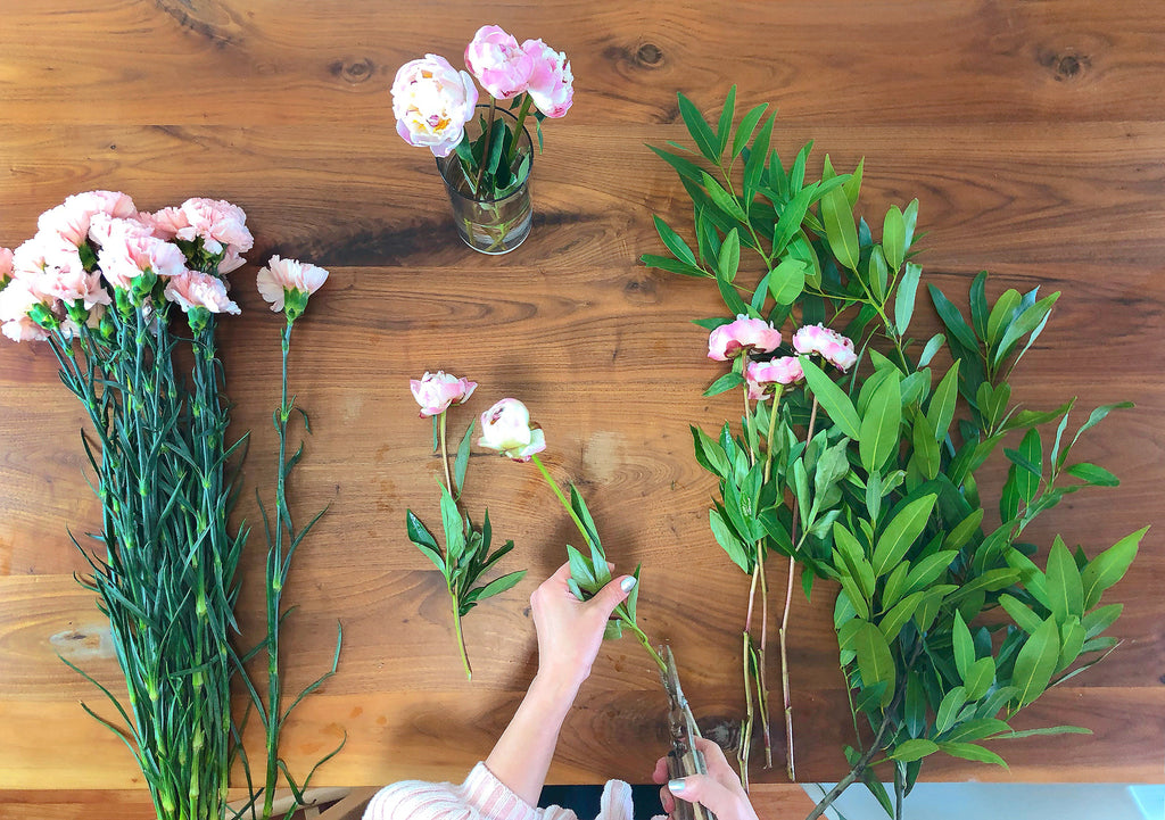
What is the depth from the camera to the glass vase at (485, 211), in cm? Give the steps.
Edges: (477, 108), (520, 246)
Real size across the line of sight ≈ 18.1 cm
Size in the image = √((520 − 477)² + (246 − 108)²) = 145 px
Focal length ≈ 770 px
Depth = focal length × real size / size in the image = 770 × 18.1 / 145 = 96.1 cm
